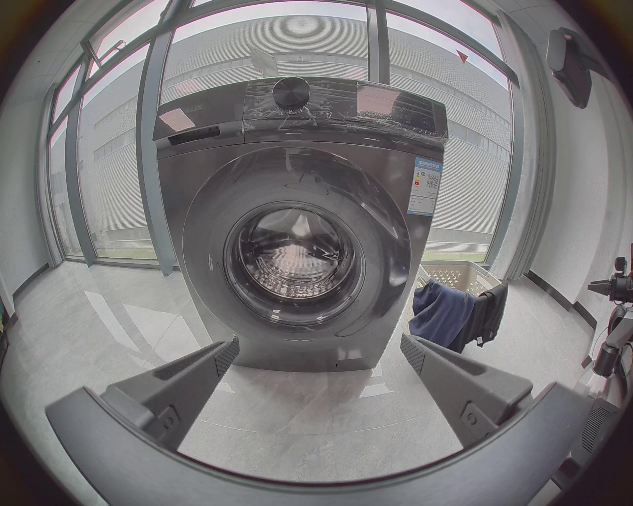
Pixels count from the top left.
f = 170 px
Q: Can you tell me whether point 258,328 or point 441,351 is closer to the camera?
A: point 441,351
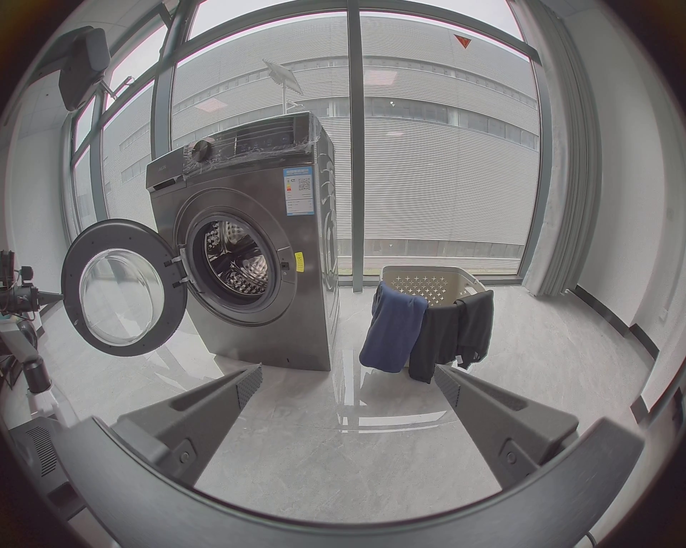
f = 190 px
Q: Can you tell me whether point 427,124 or point 222,195 is closer to the camera?
A: point 222,195
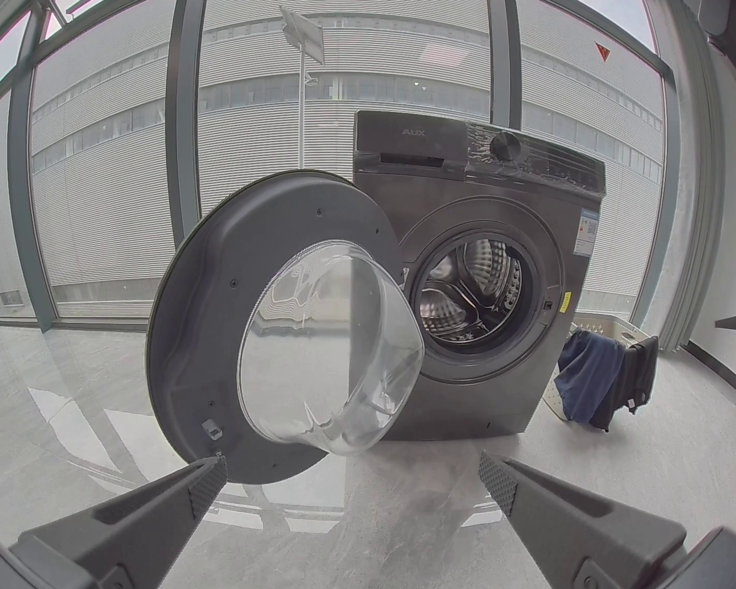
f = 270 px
Q: Can you tell me whether point 260,404 or point 511,317 is closer to the camera?
A: point 260,404
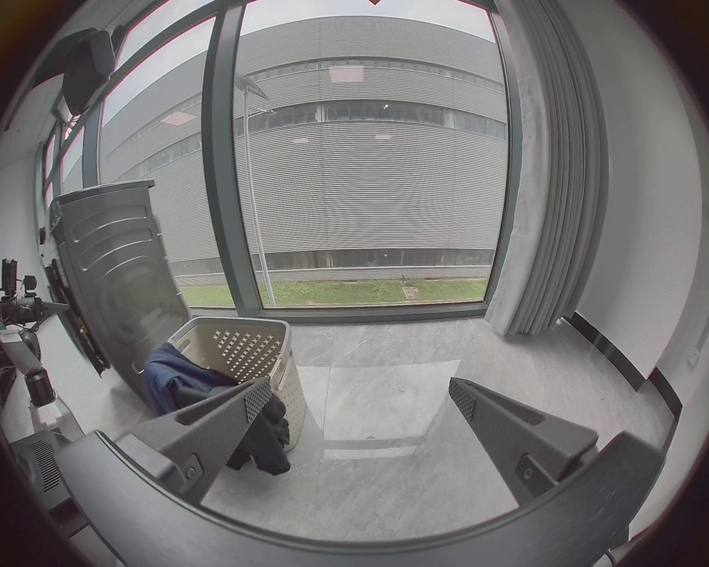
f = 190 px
Q: Can you tell me whether point 406,265 or point 341,178 is closer to the camera?
A: point 341,178
